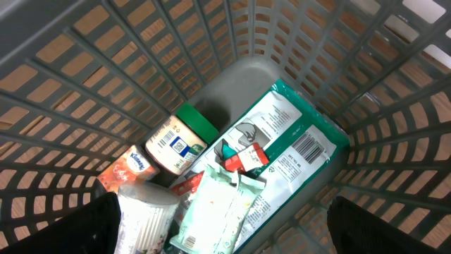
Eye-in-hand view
Question: A pointer held at the green-and-white pouch at x=296, y=141 should indicate the green-lidded jar at x=179, y=141. Which way in the image does it aim horizontally, right or left?
Answer: left

Question: After a quarter turn counterclockwise, is the green-lidded jar at x=179, y=141 above or below the green-and-white pouch at x=296, y=141?
Answer: below

